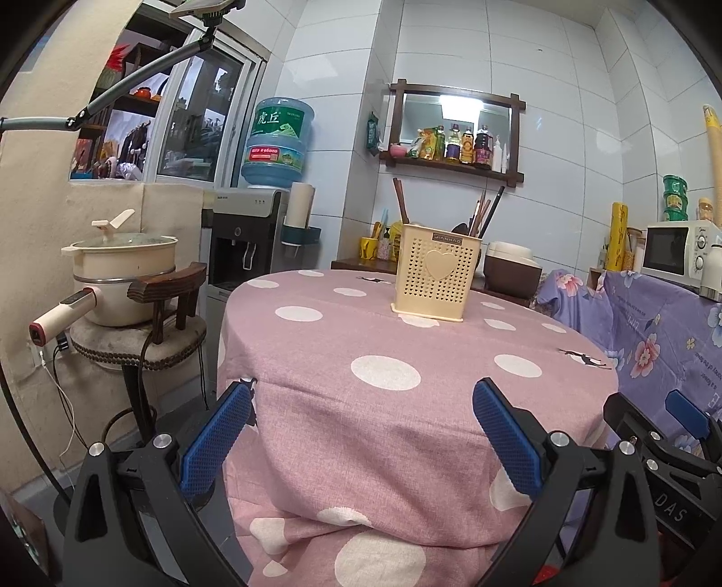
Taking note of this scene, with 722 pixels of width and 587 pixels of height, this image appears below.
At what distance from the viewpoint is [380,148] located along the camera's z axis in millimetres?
1148

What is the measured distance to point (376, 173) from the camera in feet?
4.501

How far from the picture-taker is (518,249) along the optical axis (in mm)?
847

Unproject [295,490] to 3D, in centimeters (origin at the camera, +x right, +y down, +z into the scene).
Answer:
(-5.2, 14.8, 17.8)

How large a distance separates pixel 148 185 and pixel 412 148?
1205mm

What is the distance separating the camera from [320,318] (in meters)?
0.396

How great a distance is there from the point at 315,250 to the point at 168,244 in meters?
0.739

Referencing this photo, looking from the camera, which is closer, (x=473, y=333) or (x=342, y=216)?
(x=473, y=333)

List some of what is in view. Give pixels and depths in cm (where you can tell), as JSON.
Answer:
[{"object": "cream perforated utensil holder", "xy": [432, 271], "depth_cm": 45.6}, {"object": "water dispenser", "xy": [243, 244]}, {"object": "pink polka-dot cloth", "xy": [383, 370], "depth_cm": 26.8}, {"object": "cream pot", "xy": [119, 276]}]

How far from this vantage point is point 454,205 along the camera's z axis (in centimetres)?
132.2

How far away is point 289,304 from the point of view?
44.1 centimetres

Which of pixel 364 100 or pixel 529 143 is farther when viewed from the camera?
pixel 529 143

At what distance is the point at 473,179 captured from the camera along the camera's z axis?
1.260m

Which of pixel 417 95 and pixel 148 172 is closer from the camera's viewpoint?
pixel 148 172

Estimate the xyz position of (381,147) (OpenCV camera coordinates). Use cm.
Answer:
(9.3, -73.4, 115.6)

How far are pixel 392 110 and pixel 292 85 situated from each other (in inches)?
22.51

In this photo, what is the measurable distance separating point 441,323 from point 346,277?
1.206 feet

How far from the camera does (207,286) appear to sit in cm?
104.3
